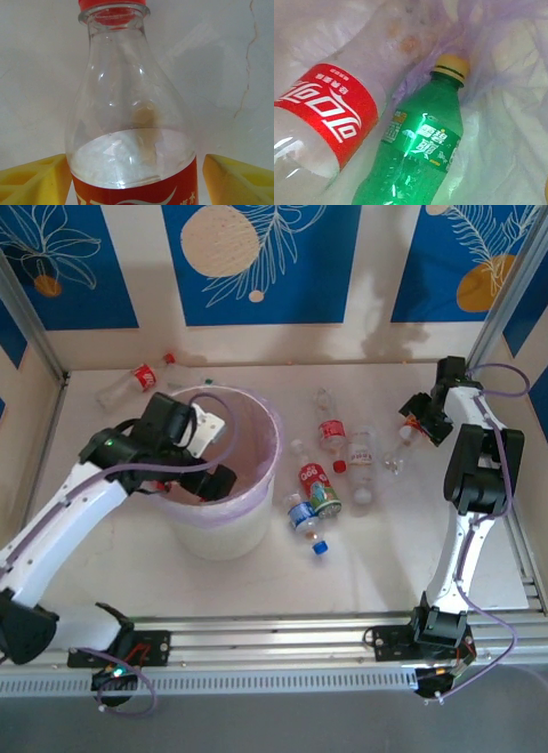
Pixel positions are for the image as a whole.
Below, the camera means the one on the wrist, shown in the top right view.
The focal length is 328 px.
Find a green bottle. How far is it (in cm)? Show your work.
Location: (414, 168)
Opposite edges: (384, 135), (451, 162)
Size in pixels = sqrt((451 - 384)**2 + (162 - 135)**2) = 72 px
Real size ~ 5.9 cm
Depth = focal length * real size / size in pixels = 328 * 5.9 / 72 = 26.9 cm
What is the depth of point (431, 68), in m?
0.317
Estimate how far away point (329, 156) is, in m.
0.189
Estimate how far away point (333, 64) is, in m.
0.218
